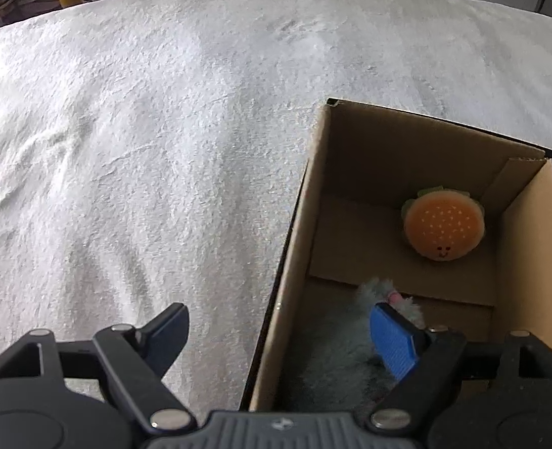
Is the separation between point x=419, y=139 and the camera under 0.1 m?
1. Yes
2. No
2. No
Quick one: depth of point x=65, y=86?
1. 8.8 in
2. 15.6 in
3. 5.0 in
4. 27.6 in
2. 15.6 in
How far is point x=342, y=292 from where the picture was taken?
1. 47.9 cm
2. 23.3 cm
2. 23.3 cm
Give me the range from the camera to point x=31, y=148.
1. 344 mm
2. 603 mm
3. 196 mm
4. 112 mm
1. 344 mm
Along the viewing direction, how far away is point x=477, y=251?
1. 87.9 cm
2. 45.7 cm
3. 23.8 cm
3. 23.8 cm
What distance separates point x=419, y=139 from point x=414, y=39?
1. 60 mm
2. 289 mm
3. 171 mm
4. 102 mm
2. 289 mm
